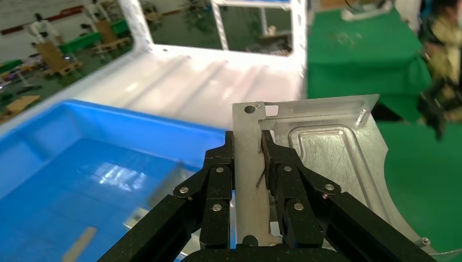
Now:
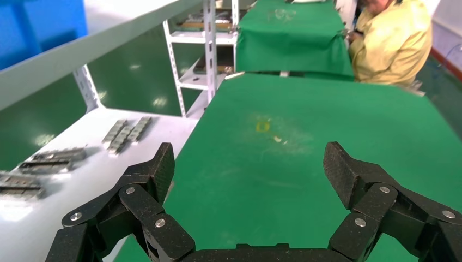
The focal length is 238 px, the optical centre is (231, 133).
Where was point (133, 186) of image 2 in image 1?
on the gripper
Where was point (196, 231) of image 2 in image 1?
out of view
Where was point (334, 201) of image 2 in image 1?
out of view
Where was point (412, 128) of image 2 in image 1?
out of view
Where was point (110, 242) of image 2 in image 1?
on the gripper
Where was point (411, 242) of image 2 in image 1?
on the gripper
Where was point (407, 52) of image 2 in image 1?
out of view
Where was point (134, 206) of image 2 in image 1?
on the gripper
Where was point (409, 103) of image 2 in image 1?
out of view
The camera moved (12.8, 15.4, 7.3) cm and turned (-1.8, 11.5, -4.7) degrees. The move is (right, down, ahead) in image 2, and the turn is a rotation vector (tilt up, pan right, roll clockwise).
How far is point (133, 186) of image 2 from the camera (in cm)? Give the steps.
In image 1: it moves with the camera, so can't triangulate
Depth by eye: about 10.9 cm
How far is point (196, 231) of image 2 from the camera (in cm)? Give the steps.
In image 1: out of view, so can't triangulate
Depth by eye: about 36.5 cm
